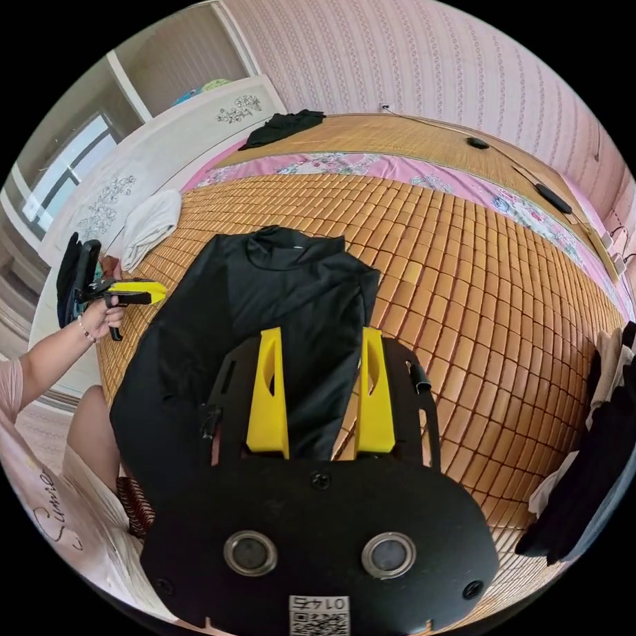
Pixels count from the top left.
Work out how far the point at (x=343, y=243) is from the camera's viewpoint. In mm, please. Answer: 270 millimetres
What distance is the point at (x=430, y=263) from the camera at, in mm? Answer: 237 millimetres
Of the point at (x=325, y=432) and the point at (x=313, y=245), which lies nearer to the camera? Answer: the point at (x=325, y=432)
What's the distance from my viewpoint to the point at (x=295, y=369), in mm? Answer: 218 millimetres
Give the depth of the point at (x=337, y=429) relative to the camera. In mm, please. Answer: 175 millimetres
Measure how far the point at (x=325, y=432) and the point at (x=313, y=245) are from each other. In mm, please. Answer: 251 millimetres
